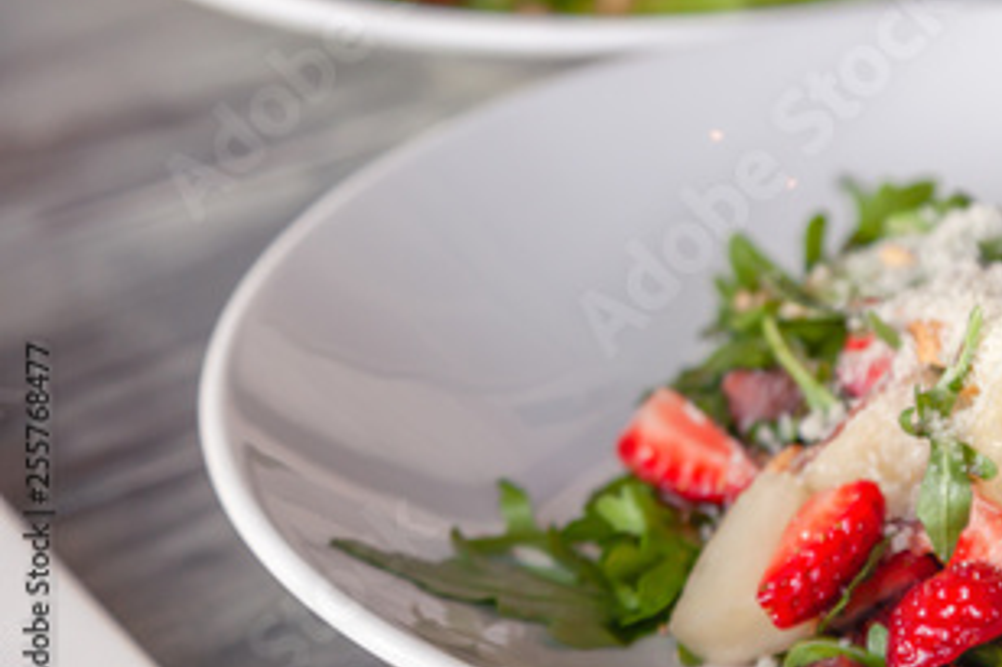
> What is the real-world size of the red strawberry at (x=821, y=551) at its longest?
Around 1.2 inches
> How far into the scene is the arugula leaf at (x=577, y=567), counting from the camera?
Around 21.5 inches
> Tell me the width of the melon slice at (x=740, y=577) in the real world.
Around 1.0 inches
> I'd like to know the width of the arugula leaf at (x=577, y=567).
Around 1.1 inches
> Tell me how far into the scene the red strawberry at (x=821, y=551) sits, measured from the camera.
Around 19.9 inches
